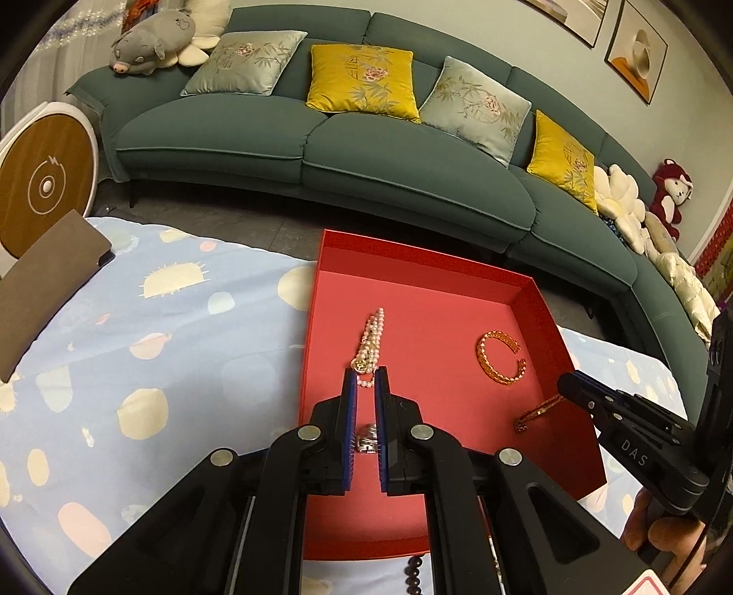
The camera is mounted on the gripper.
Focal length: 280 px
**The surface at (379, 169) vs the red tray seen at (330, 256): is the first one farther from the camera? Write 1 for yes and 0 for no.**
1

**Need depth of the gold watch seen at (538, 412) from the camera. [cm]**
About 20.7 cm.

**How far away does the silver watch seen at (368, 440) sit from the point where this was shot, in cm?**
Roughly 17.8 cm.

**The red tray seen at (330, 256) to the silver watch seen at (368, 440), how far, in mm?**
That's roughly 166 mm.

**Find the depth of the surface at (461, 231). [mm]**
Looks like 819 mm.

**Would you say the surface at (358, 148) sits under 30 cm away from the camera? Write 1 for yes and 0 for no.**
0

